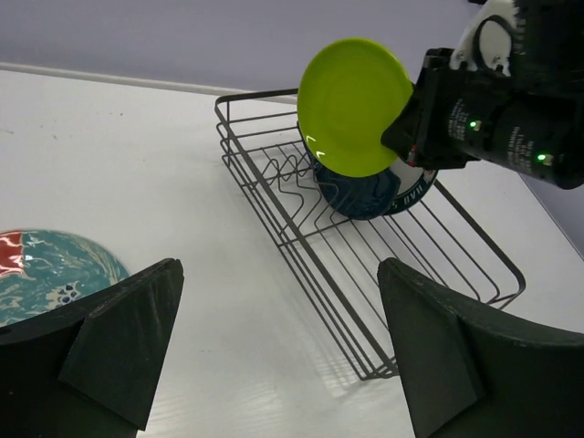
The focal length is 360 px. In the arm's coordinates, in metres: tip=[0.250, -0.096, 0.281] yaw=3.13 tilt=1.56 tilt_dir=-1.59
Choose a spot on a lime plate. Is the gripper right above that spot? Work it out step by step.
Lime plate: pixel (356, 88)
Spot straight below the gripper: (210, 403)
Error right in the picture ≈ 0.098 m
Error up in the picture ≈ 0.281 m
Picture right, in the arm's axes = (cos(yaw), sin(yaw)) = (cos(3.13), sin(3.13)) = (-1.000, 0.012)
Picture up, in the arm's axes = (-sin(yaw), cos(yaw)) = (-0.012, -1.000)
Move = error right × picture right + error up × picture up = 0.098 × (-1.000, 0.012) + 0.281 × (-0.012, -1.000) = (-0.101, -0.280) m
Goal = tip + move = (0.250, -0.096) + (-0.101, -0.280) = (0.149, -0.376) m
Length of the move = √((-0.101)² + (-0.280)²) = 0.298 m
Lined up (within 0.02 m)? 0.298 ≥ 0.02, so no
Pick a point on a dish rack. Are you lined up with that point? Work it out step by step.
Dish rack: pixel (333, 253)
Spot straight below the gripper: (210, 403)
Error right in the picture ≈ 0.146 m
Error up in the picture ≈ 0.205 m
Picture right, in the arm's axes = (cos(yaw), sin(yaw)) = (cos(3.13), sin(3.13)) = (-1.000, 0.012)
Picture up, in the arm's axes = (-sin(yaw), cos(yaw)) = (-0.012, -1.000)
Move = error right × picture right + error up × picture up = 0.146 × (-1.000, 0.012) + 0.205 × (-0.012, -1.000) = (-0.148, -0.203) m
Goal = tip + move = (0.250, -0.096) + (-0.148, -0.203) = (0.102, -0.299) m
Length of the move = √((-0.148)² + (-0.203)²) = 0.251 m
Lined up (within 0.02 m)? 0.251 ≥ 0.02, so no
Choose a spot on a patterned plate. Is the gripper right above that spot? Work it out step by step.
Patterned plate: pixel (49, 268)
Spot straight below the gripper: (210, 403)
Error right in the picture ≈ -0.185 m
Error up in the picture ≈ 0.115 m
Picture right, in the arm's axes = (cos(yaw), sin(yaw)) = (cos(3.13), sin(3.13)) = (-1.000, 0.012)
Picture up, in the arm's axes = (-sin(yaw), cos(yaw)) = (-0.012, -1.000)
Move = error right × picture right + error up × picture up = -0.185 × (-1.000, 0.012) + 0.115 × (-0.012, -1.000) = (0.184, -0.117) m
Goal = tip + move = (0.250, -0.096) + (0.184, -0.117) = (0.434, -0.213) m
Length of the move = √(0.184² + (-0.117)²) = 0.218 m
Lined up (within 0.02 m)? 0.218 ≥ 0.02, so no
